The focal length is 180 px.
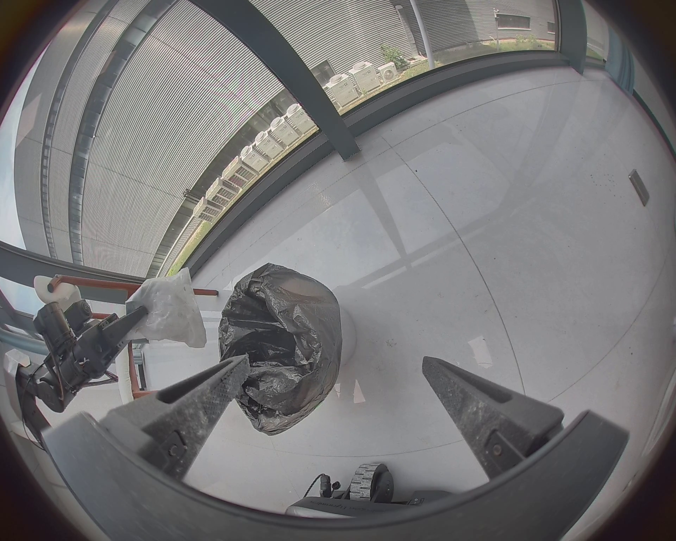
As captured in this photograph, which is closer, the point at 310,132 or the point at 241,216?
the point at 310,132

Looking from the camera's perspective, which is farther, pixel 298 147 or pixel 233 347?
pixel 298 147

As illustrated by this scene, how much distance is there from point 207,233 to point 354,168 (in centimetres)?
78.1

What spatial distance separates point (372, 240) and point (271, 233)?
0.385 m

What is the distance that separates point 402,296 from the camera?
1.330ft

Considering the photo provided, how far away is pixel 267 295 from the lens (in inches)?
10.20

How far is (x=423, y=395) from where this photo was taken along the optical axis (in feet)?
1.121

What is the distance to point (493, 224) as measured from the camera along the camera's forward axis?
32.7cm

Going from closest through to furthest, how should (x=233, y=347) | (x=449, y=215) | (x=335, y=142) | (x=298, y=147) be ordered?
1. (x=233, y=347)
2. (x=449, y=215)
3. (x=335, y=142)
4. (x=298, y=147)

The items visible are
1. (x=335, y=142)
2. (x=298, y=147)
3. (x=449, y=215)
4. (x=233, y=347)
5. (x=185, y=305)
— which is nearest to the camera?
(x=185, y=305)

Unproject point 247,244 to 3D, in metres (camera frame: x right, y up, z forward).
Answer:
(-0.373, 0.112, 0.712)

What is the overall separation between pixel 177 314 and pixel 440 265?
48.7cm

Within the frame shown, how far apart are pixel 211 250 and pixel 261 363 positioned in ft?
2.628

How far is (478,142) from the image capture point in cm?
35.5

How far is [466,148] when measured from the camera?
0.371 m

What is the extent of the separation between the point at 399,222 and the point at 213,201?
760 mm

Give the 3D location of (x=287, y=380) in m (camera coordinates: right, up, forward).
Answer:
(-0.065, -0.141, 0.212)

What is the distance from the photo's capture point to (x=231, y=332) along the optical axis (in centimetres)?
28.6

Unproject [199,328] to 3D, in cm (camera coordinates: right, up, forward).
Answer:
(-19.2, -7.9, 21.1)

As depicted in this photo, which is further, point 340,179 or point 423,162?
point 340,179

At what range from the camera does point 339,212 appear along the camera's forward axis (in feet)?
1.718

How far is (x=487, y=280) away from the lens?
323 millimetres

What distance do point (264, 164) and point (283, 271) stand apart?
569 millimetres
